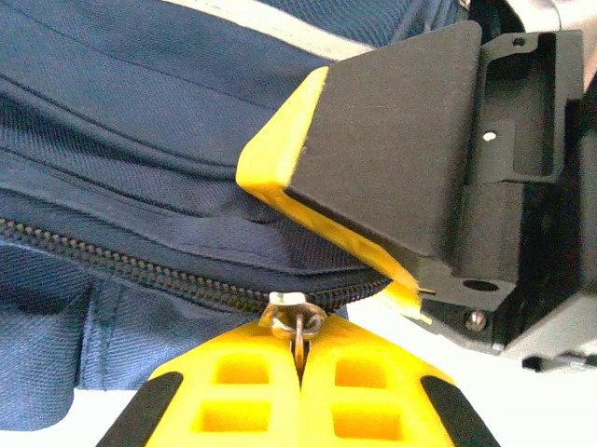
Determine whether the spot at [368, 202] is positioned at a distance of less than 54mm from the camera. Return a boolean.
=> false
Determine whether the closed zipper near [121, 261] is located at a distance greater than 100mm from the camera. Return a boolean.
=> false
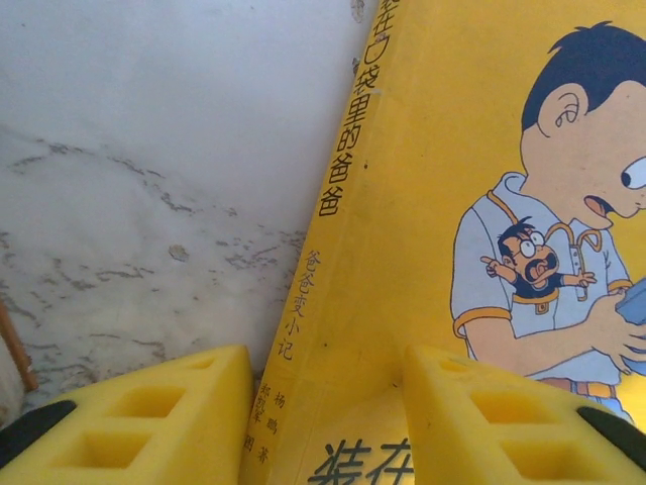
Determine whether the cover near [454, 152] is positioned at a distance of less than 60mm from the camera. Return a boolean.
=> false
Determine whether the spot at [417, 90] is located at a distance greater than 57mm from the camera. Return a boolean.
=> true
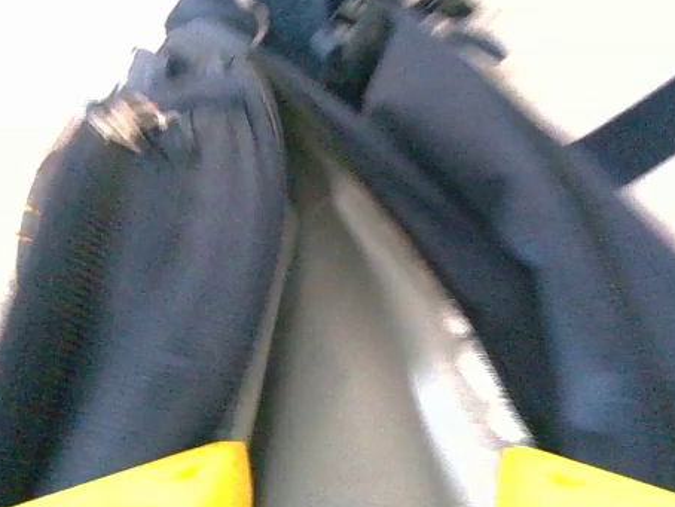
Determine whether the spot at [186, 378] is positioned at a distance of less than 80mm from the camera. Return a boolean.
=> false
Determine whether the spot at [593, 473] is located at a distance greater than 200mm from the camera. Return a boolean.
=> false
